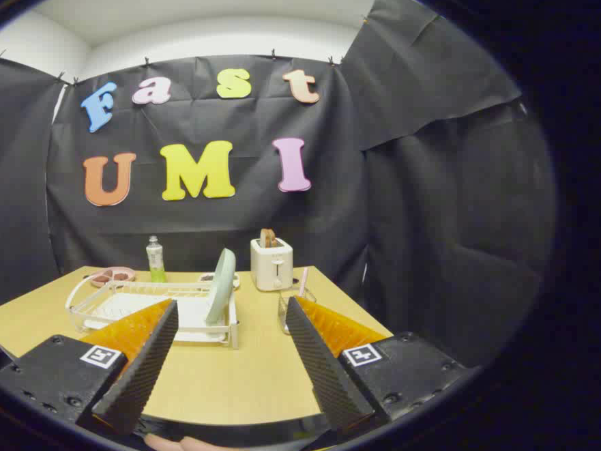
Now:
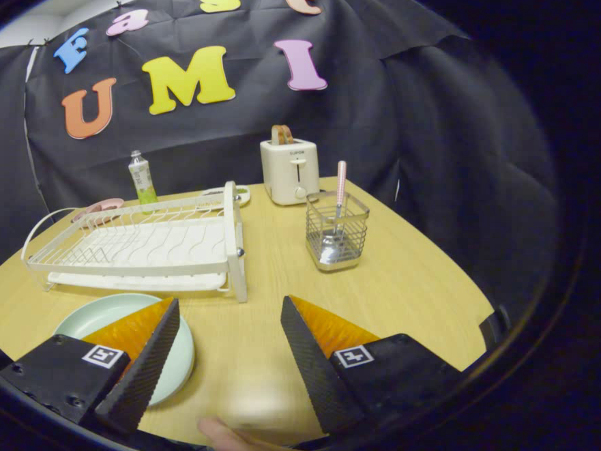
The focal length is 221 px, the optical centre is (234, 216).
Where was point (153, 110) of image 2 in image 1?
[165, 196]
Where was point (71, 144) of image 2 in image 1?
[87, 207]
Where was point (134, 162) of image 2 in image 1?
[151, 246]
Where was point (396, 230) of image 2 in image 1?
[345, 309]
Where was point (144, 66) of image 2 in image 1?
[162, 150]
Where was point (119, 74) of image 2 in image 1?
[139, 151]
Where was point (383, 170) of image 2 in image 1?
[349, 259]
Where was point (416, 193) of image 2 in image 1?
[379, 273]
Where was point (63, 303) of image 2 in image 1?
hidden
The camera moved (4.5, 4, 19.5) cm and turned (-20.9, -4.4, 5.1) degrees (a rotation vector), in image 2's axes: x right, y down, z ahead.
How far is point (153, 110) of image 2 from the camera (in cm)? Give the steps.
Same point in image 1: (165, 196)
Lens distortion: too large to triangulate
Estimated depth: about 70.3 cm
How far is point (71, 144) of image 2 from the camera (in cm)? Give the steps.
Same point in image 1: (87, 207)
Lens distortion: too large to triangulate
Estimated depth: about 73.5 cm
